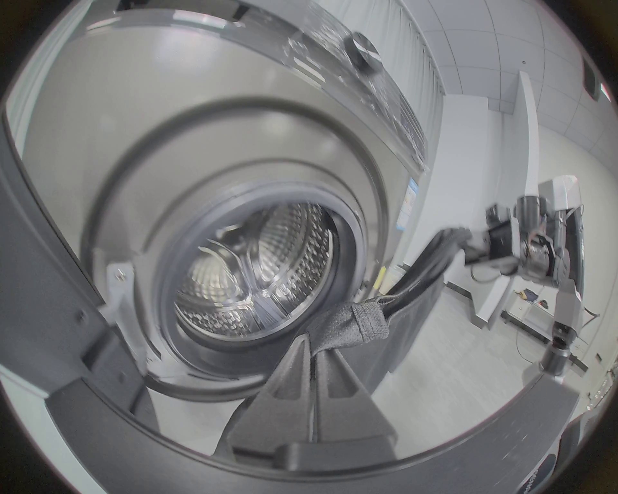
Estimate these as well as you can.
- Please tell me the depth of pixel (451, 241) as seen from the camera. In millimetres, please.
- Roughly 170 millimetres.
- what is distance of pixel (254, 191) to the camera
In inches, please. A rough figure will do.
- Roughly 6 inches.
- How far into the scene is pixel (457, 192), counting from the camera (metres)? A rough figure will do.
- Roughly 1.69 metres.
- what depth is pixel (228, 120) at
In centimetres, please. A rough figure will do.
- Roughly 11 centimetres.
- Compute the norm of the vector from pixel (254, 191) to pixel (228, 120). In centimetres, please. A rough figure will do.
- Roughly 6 centimetres.
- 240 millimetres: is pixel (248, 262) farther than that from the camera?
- Yes.
